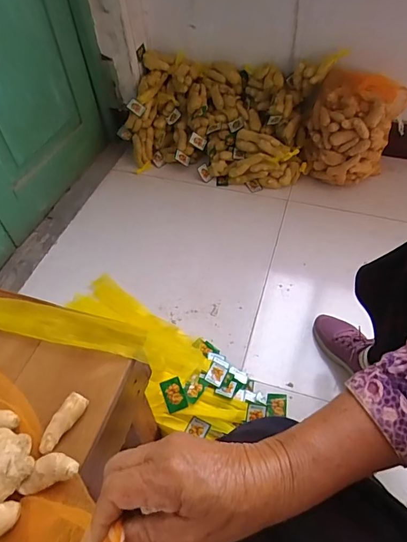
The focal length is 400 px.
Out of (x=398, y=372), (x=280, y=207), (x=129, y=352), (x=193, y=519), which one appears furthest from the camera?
(x=280, y=207)

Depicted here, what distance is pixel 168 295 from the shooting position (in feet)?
3.621

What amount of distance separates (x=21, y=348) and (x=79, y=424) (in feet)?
0.439

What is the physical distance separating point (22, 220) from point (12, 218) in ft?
0.184

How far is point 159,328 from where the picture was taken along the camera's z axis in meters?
1.013

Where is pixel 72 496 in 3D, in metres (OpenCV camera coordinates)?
(-0.127, 0.219, 0.400)

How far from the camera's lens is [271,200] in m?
1.396

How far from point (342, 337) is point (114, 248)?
29.89 inches

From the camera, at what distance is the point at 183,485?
25.2cm

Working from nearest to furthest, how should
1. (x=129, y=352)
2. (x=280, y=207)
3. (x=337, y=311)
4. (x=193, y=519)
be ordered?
(x=193, y=519) → (x=129, y=352) → (x=337, y=311) → (x=280, y=207)

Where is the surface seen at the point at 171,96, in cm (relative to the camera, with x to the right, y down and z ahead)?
(-13.2, -73.1, 164.3)

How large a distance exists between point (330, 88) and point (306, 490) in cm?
143.0

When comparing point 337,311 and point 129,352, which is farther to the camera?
point 337,311

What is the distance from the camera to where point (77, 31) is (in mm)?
1687

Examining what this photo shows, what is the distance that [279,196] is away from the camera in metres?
1.402

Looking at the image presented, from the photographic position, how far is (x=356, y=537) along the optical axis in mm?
305

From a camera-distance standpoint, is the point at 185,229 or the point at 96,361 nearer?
the point at 96,361

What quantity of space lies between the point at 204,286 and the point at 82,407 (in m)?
0.708

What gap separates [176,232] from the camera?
1.299 metres

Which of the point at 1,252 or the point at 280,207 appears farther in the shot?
the point at 280,207

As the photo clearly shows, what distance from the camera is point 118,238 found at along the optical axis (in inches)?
52.25

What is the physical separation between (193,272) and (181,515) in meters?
0.919

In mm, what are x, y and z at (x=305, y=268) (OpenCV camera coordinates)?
(304, -8, 1170)
